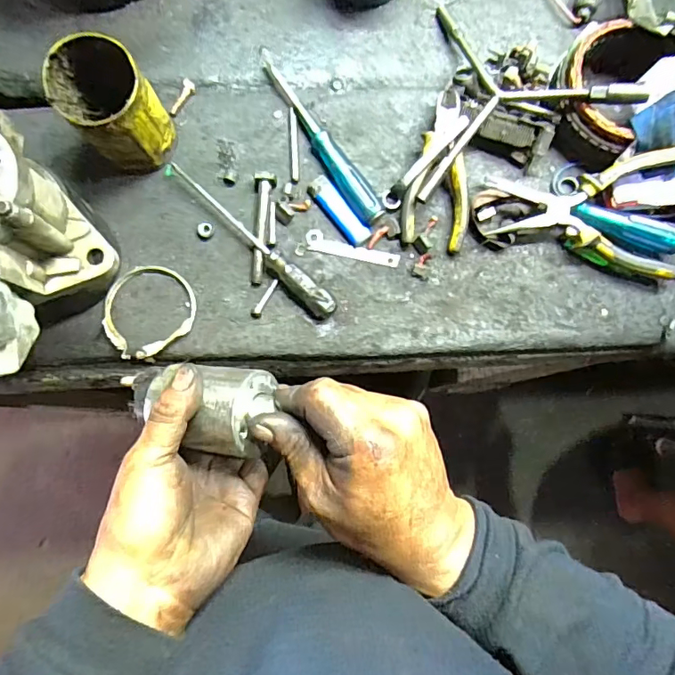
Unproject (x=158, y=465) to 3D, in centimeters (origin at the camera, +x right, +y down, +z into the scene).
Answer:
(-10.1, 7.3, 28.3)

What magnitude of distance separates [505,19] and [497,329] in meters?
0.325

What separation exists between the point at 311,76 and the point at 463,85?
0.155 metres

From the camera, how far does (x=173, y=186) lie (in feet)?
1.642

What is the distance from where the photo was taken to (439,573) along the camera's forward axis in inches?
10.94

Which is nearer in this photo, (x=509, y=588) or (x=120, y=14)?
(x=509, y=588)

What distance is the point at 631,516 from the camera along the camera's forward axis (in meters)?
1.204

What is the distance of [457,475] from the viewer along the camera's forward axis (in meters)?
1.254

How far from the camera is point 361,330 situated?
49.3 cm

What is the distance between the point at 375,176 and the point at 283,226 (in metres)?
0.107

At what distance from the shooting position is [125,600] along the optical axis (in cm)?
25.8

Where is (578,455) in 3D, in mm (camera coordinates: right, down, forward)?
(622, 305, 1285)

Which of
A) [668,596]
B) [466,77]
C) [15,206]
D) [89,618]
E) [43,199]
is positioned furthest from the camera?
[668,596]

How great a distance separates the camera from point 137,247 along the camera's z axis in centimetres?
49.6

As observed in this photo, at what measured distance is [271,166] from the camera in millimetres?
504

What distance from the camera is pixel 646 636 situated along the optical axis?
27.2 centimetres

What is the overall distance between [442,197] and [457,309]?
4.61 inches

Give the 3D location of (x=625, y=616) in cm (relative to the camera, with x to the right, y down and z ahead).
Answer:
(16.0, 15.5, 27.7)

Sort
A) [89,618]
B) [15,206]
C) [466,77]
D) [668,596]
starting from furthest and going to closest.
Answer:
[668,596] > [466,77] > [15,206] > [89,618]

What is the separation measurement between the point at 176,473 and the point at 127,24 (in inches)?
18.17

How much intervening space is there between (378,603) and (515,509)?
1.094 meters

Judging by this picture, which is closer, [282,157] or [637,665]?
[637,665]

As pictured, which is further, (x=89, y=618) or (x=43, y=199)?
(x=43, y=199)
